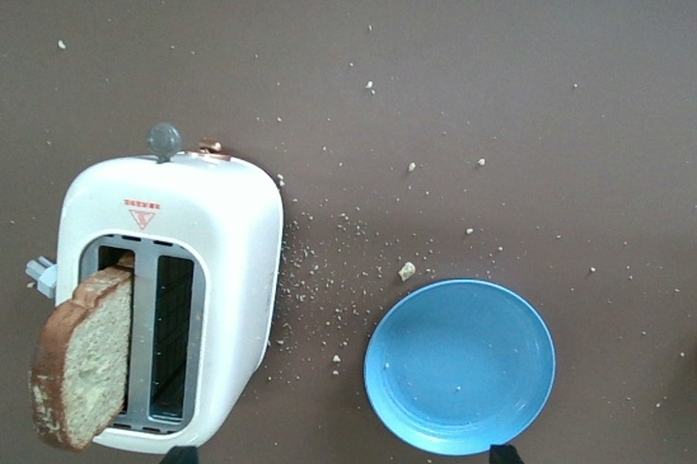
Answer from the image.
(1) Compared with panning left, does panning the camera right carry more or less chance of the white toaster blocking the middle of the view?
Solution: Less.
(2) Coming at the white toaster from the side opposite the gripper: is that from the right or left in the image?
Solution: Left.
